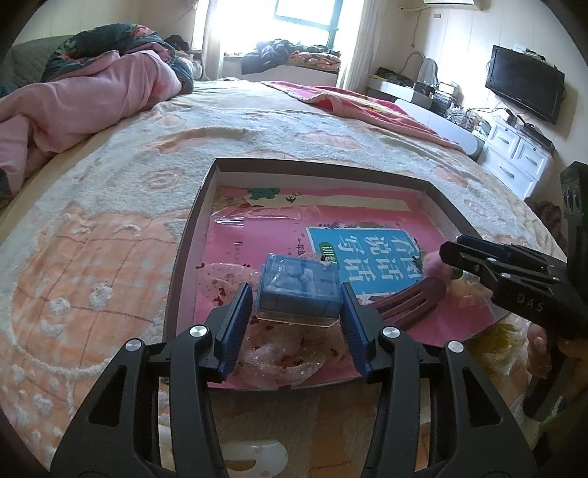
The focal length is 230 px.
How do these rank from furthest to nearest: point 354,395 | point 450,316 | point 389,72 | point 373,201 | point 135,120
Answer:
point 389,72 → point 135,120 → point 373,201 → point 450,316 → point 354,395

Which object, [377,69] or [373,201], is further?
[377,69]

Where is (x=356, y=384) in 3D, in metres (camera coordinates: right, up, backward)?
(0.039, -0.093, -0.114)

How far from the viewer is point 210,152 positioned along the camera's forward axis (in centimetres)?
33.2

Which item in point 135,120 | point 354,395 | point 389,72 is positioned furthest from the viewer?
point 389,72

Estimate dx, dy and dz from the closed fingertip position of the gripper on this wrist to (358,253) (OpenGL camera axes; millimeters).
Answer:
(59, 18, -69)

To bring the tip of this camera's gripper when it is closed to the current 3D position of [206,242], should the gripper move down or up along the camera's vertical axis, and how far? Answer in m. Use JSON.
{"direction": "up", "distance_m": 0.028}

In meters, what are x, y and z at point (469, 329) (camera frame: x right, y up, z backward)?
(0.164, -0.089, -0.149)

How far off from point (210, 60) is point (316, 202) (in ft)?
8.043

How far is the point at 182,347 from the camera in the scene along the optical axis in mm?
63

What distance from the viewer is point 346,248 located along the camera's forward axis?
0.202 meters

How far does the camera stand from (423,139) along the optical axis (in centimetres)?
76.8

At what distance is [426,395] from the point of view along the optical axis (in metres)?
0.102

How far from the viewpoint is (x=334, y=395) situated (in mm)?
108

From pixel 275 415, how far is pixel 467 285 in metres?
0.188

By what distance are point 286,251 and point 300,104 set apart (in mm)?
726

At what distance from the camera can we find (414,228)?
25.3 cm

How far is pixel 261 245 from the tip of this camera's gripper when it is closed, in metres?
0.072

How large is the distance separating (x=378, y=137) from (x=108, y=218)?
0.614m

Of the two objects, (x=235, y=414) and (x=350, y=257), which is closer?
(x=235, y=414)

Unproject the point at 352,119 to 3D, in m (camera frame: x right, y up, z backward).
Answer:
(0.185, 0.360, -0.630)

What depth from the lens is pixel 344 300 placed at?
100mm

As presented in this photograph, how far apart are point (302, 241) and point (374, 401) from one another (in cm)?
14.3

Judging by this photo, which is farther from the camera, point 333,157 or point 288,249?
point 333,157

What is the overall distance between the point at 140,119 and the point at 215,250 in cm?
53.2

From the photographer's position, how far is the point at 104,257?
0.504ft

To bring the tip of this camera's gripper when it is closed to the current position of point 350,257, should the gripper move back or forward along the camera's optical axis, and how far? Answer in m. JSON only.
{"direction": "forward", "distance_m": 0.063}
